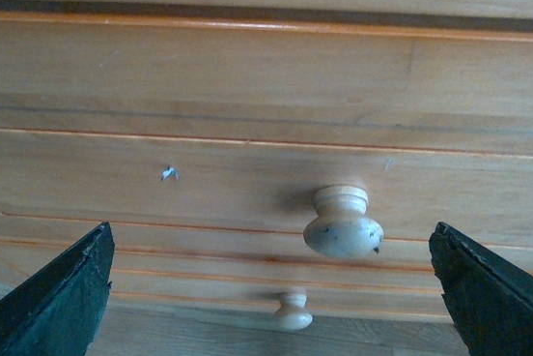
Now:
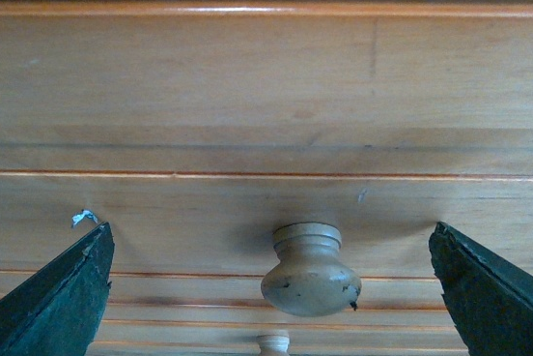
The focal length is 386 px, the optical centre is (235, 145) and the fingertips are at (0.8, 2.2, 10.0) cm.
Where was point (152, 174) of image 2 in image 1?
[231, 140]
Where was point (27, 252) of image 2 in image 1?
[109, 203]
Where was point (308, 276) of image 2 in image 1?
[344, 223]
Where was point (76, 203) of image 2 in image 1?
[164, 162]
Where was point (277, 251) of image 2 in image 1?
[316, 207]
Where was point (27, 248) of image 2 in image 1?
[111, 199]
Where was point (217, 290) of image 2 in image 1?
[254, 245]
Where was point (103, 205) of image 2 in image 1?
[186, 164]
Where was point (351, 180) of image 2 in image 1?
[382, 151]
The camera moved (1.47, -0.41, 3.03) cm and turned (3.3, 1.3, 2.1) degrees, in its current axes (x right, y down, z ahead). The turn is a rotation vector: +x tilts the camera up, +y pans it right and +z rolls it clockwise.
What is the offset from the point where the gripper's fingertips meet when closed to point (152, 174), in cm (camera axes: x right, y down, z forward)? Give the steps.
In image 1: (231, 140)
Lens distortion: small
With the camera's turn undone = (231, 140) rotated by (-3.3, -1.3, -2.1) degrees = (222, 163)
Shift in x = 222 - 152 = 70 px
Pixels from centre = 222 - 235 = -13 px
Depth = (focal length × move right - pixels from centre × move ahead) / shift = (386 × 1.47 - (-13) × 3.03) / 70 = (567.42 - (-39.39)) / 70 = 606.81 / 70 = 8.7 cm
Right of the camera = (x - centre x) × depth / focal length = (152 - 235) × 8.7 / 386 = -1.9 cm
Down from the camera = (y - centre y) × depth / focal length = (174 - 145) × 8.7 / 386 = 0.7 cm
Offset = (right, down, depth) - fingertips = (-1.9, 0.7, 8.7) - (0.8, 2.2, 10.0) = (-2.7, -1.5, -1.3) cm
Between the fingers? no
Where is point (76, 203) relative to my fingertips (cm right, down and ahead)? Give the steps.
In image 1: (164, 162)
Lens distortion: small
With the camera's turn undone = (164, 162) rotated by (-3.3, -1.3, -2.1) degrees = (156, 187)
Shift in x = 156 - 76 = 80 px
Pixels from centre = 156 - 235 = -79 px
Depth = (focal length × move right - pixels from centre × move ahead) / shift = (386 × 1.47 - (-79) × 3.03) / 80 = (567.42 - (-239.37)) / 80 = 806.79 / 80 = 10.1 cm
Right of the camera = (x - centre x) × depth / focal length = (76 - 235) × 10.1 / 386 = -4.2 cm
Down from the camera = (y - centre y) × depth / focal length = (203 - 145) × 10.1 / 386 = 1.5 cm
Offset = (right, down, depth) - fingertips = (-4.2, 1.5, 10.1) - (0.8, 2.2, 10.0) = (-5.0, -0.7, 0.1) cm
Between the fingers? maybe
